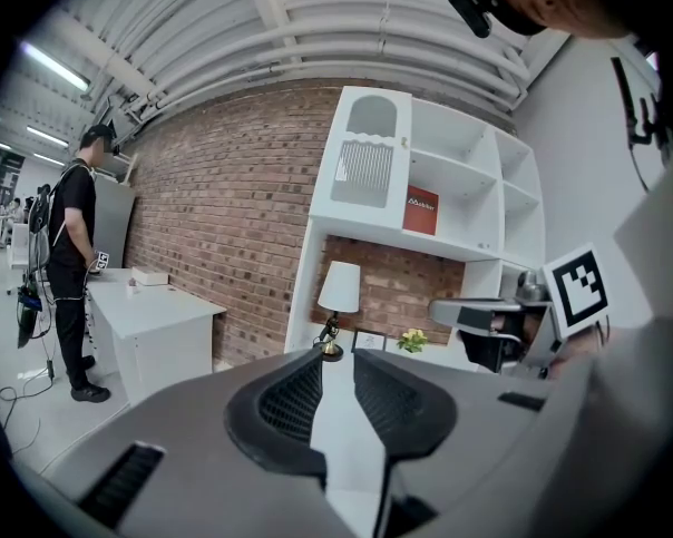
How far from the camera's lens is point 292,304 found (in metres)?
0.545

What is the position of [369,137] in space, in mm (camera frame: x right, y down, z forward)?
(118, -476, 510)

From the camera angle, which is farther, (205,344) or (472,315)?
(205,344)

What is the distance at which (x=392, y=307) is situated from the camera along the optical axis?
32.02 inches

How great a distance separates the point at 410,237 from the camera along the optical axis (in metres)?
0.542

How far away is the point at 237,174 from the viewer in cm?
92.5

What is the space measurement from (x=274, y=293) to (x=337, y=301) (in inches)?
17.62

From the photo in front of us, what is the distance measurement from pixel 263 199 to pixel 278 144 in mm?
399

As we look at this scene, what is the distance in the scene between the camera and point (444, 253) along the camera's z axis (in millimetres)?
647

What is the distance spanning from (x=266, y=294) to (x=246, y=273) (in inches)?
6.89

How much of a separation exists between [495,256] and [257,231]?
44.18 inches

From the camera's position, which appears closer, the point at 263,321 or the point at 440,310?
the point at 440,310

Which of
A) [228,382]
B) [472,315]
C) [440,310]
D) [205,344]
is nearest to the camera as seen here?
[228,382]

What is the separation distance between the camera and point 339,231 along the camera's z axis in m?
0.678

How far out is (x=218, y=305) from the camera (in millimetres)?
925

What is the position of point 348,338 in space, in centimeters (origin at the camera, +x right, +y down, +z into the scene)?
(5.4, 32.2, 75.0)

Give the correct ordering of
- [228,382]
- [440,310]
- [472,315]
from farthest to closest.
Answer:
[440,310], [472,315], [228,382]

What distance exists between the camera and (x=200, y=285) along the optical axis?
94.6cm

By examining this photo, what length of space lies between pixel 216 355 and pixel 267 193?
111.2 cm

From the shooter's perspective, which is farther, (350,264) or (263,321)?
(263,321)

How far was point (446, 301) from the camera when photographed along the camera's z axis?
6.84 inches

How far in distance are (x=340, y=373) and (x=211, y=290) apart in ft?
3.064

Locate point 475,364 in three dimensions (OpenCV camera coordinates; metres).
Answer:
(0.526, 0.368, 0.482)
